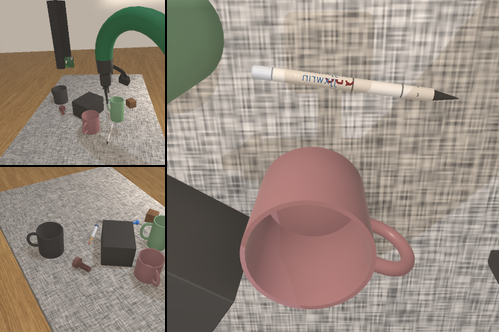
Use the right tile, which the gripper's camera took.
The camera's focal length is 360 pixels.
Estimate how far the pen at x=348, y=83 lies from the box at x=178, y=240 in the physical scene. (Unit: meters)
About 0.152 m apart.
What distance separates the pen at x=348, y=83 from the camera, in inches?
It's about 9.5 in away.
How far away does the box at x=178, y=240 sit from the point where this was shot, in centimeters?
I'd say 22.9 cm.
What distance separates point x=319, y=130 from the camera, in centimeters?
26.3 cm, roughly.
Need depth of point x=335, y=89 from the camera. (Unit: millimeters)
It's 251 mm away.
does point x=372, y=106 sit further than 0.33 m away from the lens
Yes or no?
No.
